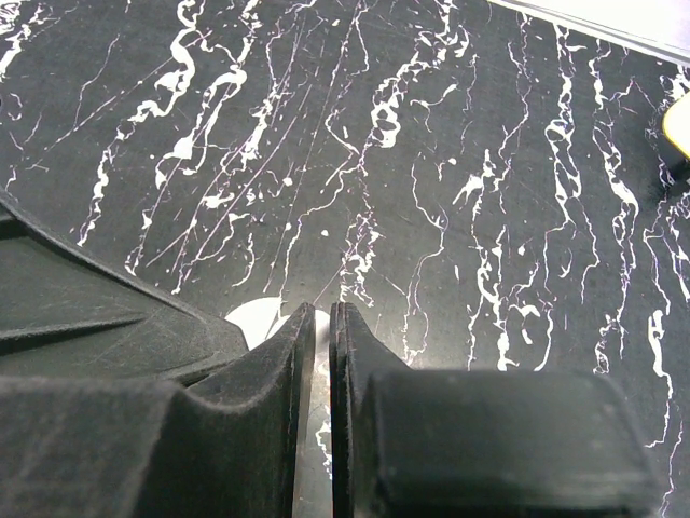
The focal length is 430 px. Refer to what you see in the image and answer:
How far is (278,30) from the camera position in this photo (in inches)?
14.21

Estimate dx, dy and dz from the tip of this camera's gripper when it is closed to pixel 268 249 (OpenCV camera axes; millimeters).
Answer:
(-46, -26, 149)

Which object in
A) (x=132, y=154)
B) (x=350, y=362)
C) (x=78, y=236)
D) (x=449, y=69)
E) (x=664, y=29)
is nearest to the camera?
(x=350, y=362)

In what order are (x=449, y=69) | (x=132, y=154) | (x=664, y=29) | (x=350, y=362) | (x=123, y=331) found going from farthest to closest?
(x=664, y=29) → (x=449, y=69) → (x=132, y=154) → (x=123, y=331) → (x=350, y=362)

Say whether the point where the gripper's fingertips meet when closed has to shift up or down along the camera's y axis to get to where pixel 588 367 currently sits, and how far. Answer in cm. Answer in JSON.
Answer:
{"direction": "down", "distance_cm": 6.0}

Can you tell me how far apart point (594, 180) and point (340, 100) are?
0.231 meters

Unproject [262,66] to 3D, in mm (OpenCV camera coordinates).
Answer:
(-68, -161, 346)

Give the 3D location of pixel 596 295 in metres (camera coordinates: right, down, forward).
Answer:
(0.197, 0.025, 0.331)

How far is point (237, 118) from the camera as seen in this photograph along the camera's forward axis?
1.075 ft

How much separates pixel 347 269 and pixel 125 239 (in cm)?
15.3

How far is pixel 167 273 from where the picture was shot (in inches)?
11.10

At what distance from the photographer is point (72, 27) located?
32.9cm

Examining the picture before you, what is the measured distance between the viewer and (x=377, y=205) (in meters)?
0.324

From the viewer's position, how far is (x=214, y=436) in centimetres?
4.6

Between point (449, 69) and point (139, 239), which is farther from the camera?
point (449, 69)

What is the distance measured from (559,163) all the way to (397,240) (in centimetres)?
16.9

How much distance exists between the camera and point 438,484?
1.19 inches

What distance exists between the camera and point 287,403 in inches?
3.46

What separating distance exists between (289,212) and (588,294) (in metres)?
0.240

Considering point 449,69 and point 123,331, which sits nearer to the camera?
point 123,331

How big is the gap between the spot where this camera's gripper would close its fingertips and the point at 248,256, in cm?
15.9

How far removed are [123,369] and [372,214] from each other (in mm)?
222

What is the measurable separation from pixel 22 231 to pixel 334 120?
0.252 m

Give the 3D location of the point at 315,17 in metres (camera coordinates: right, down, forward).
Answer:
(-0.027, -0.216, 0.372)

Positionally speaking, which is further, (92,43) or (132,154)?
(92,43)

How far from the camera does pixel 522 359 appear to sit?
0.999ft

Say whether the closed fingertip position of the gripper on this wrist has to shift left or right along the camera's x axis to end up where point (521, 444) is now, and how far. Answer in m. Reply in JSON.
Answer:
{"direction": "right", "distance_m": 0.021}
